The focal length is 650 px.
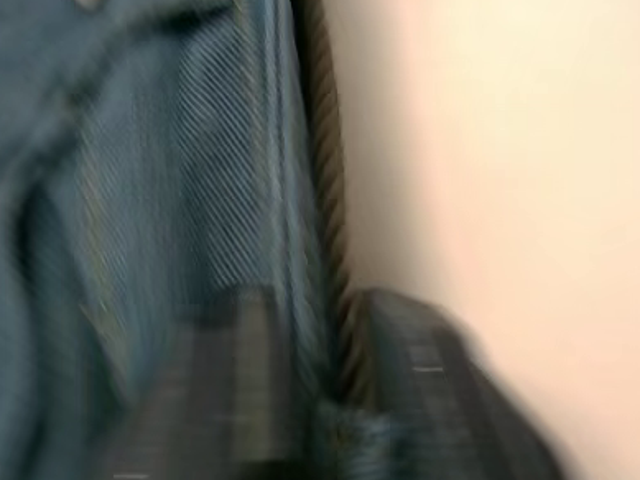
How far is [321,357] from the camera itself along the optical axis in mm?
80

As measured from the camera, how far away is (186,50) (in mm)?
114

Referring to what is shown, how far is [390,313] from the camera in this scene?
0.258ft

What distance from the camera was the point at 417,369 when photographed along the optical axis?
71 mm

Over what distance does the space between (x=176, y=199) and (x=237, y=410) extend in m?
0.050

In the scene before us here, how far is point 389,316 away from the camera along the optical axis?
0.256ft

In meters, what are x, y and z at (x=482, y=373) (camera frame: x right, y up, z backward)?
(0.018, -0.015, -0.073)

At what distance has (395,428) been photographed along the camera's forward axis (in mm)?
69

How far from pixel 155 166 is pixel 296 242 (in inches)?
1.37

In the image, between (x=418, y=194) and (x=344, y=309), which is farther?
(x=418, y=194)

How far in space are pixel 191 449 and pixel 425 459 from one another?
23 mm

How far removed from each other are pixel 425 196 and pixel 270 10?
0.049 meters

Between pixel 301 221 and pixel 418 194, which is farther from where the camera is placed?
pixel 418 194

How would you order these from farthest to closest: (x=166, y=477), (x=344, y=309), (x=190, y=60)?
(x=190, y=60) → (x=344, y=309) → (x=166, y=477)

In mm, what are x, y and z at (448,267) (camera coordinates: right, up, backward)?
(24, -5, -126)

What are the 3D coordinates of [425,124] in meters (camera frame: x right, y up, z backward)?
(0.022, 0.024, -0.140)

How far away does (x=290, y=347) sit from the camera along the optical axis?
2.95 inches

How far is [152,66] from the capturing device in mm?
118

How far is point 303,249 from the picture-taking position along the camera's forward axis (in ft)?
0.285

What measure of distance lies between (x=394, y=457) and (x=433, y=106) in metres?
0.091

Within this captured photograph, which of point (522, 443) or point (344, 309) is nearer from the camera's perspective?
point (522, 443)

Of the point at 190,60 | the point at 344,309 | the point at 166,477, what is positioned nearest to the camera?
the point at 166,477
